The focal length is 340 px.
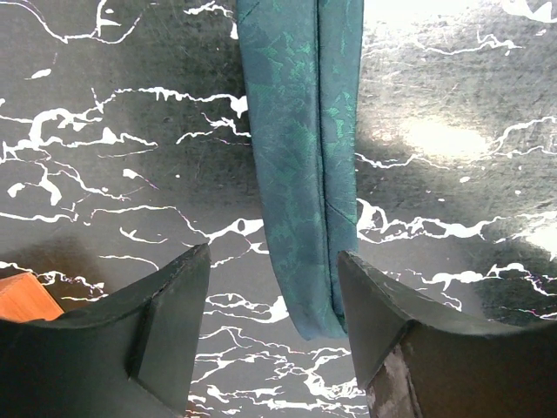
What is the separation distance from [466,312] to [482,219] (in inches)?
2.64

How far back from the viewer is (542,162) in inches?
6.64

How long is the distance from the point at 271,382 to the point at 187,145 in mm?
184

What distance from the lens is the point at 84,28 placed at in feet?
0.489

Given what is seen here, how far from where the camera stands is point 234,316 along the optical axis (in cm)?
22.3

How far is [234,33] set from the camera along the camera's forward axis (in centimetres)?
14.8

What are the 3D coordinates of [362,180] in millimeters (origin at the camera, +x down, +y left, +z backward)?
(-16, -43, -177)

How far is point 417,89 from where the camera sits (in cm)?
15.5

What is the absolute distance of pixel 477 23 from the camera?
142mm

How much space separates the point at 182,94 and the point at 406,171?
0.386 feet

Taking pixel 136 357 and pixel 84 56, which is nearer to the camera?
pixel 136 357

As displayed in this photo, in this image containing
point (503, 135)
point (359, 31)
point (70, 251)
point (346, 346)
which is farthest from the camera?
point (346, 346)

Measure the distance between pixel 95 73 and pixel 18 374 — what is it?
15.1 cm

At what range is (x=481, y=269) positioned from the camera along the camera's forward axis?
0.654 feet

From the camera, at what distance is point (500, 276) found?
20.1cm

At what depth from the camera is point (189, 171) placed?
0.586 feet

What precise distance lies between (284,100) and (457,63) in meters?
0.079

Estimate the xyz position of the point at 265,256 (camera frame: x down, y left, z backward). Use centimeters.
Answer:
(2.6, 0.9, -20.1)

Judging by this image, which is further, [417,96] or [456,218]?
[456,218]

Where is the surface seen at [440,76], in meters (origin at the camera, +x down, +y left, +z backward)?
(-0.062, -0.073, -0.153)

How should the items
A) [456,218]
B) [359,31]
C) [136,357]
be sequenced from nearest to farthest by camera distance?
[136,357] < [359,31] < [456,218]

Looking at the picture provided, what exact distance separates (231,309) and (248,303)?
0.013m
